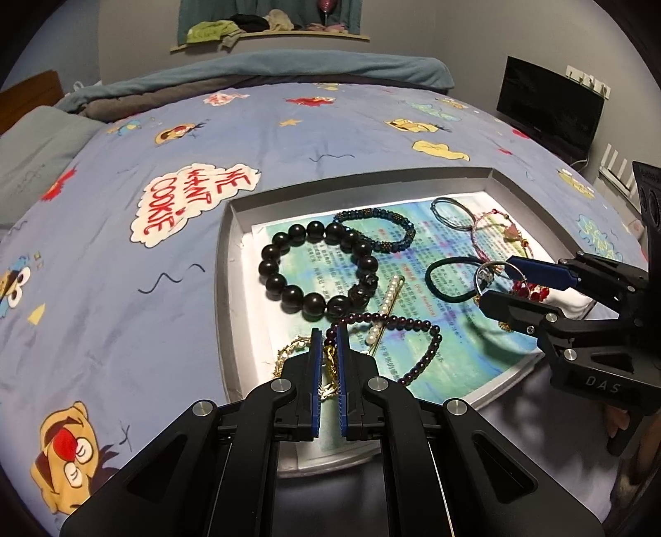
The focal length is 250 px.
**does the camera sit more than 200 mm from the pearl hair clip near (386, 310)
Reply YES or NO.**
NO.

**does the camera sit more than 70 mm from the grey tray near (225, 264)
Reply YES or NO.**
YES.

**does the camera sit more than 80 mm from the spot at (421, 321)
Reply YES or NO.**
YES.

